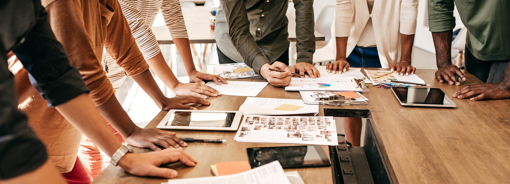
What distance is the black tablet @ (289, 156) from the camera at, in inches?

43.7 inches

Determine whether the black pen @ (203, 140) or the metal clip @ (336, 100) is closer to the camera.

The black pen

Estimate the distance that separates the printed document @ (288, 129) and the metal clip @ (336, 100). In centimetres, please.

31.5 centimetres

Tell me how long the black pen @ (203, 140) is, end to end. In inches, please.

5.1 inches

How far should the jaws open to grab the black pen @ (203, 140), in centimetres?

0.9 centimetres

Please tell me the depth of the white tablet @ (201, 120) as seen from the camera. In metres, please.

1.349 metres

